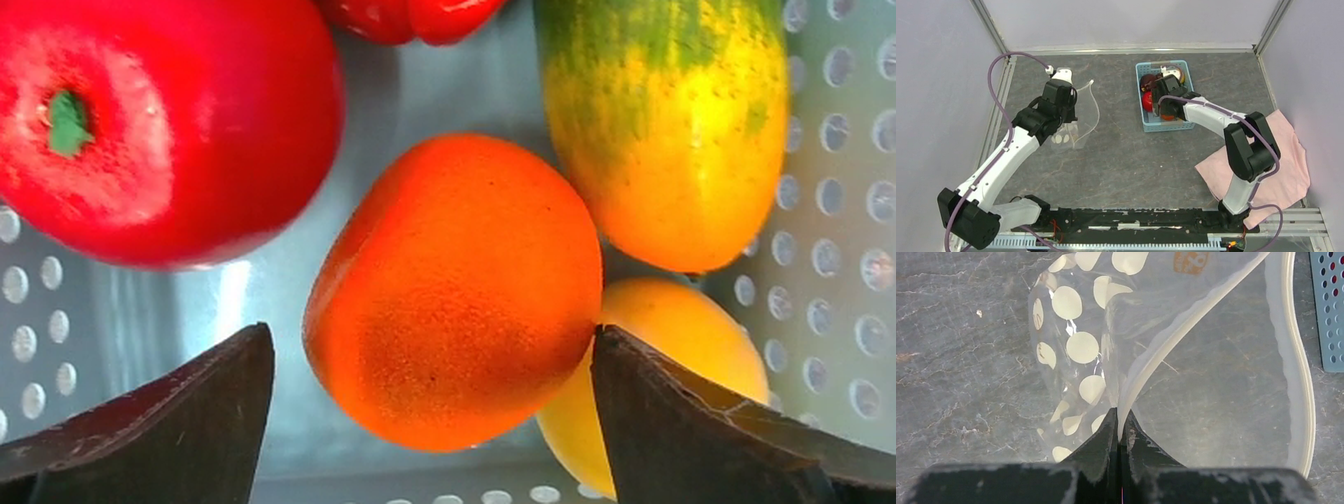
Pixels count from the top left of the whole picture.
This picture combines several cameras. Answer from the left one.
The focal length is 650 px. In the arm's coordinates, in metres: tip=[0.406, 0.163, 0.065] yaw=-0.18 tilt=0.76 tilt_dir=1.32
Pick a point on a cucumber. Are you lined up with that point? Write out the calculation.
Cucumber: pixel (661, 62)
Going straight down, the gripper lands at: (430, 332)
Offset right in the picture ~ 0.046 m
Offset up in the picture ~ 0.059 m
Picture right, in the arm's axes = (cos(yaw), sin(yaw)) = (cos(-0.18), sin(-0.18)) = (0.984, -0.179)
Picture up, in the arm's axes = (-sin(yaw), cos(yaw)) = (0.179, 0.984)
Move = offset right * picture right + offset up * picture up = 0.046 * (0.984, -0.179) + 0.059 * (0.179, 0.984) = (0.056, 0.050) m
Goal = tip + move = (0.406, 0.163) + (0.056, 0.050) = (0.462, 0.213) m
Distance to move = sqrt(0.056**2 + 0.050**2) = 0.075 m
Lined up (within 0.02 m)? 0.075 >= 0.02, so no
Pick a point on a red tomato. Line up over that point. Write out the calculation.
Red tomato: pixel (142, 111)
Going straight down, the gripper lands at: (430, 332)
Offset right in the picture ~ -0.054 m
Offset up in the picture ~ 0.048 m
Picture right, in the arm's axes = (cos(yaw), sin(yaw)) = (cos(-0.18), sin(-0.18)) = (0.984, -0.179)
Picture up, in the arm's axes = (-sin(yaw), cos(yaw)) = (0.179, 0.984)
Move = offset right * picture right + offset up * picture up = -0.054 * (0.984, -0.179) + 0.048 * (0.179, 0.984) = (-0.045, 0.057) m
Goal = tip + move = (0.406, 0.163) + (-0.045, 0.057) = (0.361, 0.220) m
Distance to move = sqrt((-0.045)**2 + 0.057**2) = 0.073 m
Lined up before moving (within 0.02 m)? 0.073 >= 0.02, so no
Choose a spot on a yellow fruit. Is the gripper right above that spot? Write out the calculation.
Yellow fruit: pixel (686, 341)
Going straight down, the gripper lands at: (430, 332)
Offset right in the picture ~ 0.062 m
Offset up in the picture ~ -0.004 m
Picture right, in the arm's axes = (cos(yaw), sin(yaw)) = (cos(-0.18), sin(-0.18)) = (0.984, -0.179)
Picture up, in the arm's axes = (-sin(yaw), cos(yaw)) = (0.179, 0.984)
Move = offset right * picture right + offset up * picture up = 0.062 * (0.984, -0.179) + (-0.004) * (0.179, 0.984) = (0.060, -0.015) m
Goal = tip + move = (0.406, 0.163) + (0.060, -0.015) = (0.466, 0.148) m
Distance to move = sqrt(0.060**2 + (-0.015)**2) = 0.062 m
Lined up (within 0.02 m)? 0.062 >= 0.02, so no
